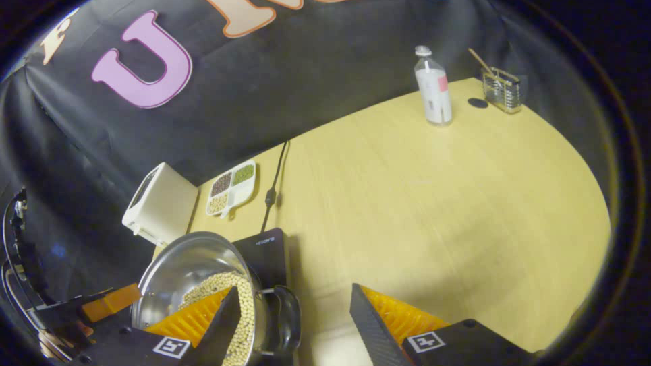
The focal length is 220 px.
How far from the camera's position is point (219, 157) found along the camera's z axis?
60.3 cm

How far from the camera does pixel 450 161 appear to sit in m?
0.365

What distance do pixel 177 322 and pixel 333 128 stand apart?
0.569 meters

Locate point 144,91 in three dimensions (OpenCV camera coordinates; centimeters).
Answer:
(-46.0, -30.3, 37.4)

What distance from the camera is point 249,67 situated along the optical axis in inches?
16.50

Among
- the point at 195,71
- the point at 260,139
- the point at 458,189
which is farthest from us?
the point at 260,139

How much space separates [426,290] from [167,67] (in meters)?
0.720

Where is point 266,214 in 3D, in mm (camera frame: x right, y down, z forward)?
(-118, 72, 417)

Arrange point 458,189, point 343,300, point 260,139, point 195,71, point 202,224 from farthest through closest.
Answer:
point 260,139 → point 202,224 → point 195,71 → point 458,189 → point 343,300

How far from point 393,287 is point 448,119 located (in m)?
0.397

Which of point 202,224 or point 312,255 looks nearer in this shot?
point 312,255

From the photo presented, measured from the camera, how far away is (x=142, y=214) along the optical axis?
367mm

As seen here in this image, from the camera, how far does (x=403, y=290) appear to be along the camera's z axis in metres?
0.241

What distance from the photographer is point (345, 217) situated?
359mm

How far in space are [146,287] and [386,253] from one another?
41.0 centimetres

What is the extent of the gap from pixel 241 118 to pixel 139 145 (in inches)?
14.38

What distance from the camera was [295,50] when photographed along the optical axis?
0.406 metres

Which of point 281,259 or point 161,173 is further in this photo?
point 161,173

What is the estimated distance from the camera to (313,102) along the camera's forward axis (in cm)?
53.1

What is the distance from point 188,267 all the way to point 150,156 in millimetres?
494

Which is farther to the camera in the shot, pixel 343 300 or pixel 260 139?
pixel 260 139

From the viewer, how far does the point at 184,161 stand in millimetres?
581

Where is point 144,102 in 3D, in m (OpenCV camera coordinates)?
(-0.478, -0.277, 0.396)
